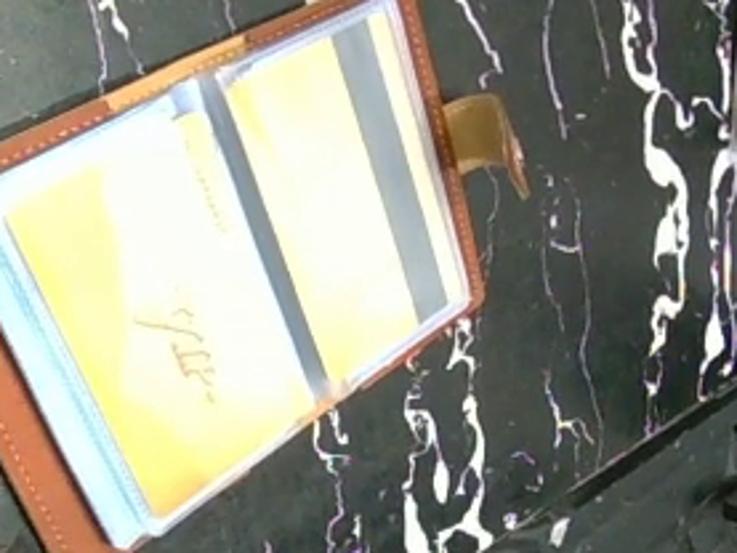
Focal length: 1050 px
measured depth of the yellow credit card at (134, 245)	24.1 cm
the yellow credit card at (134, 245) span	8.6 cm
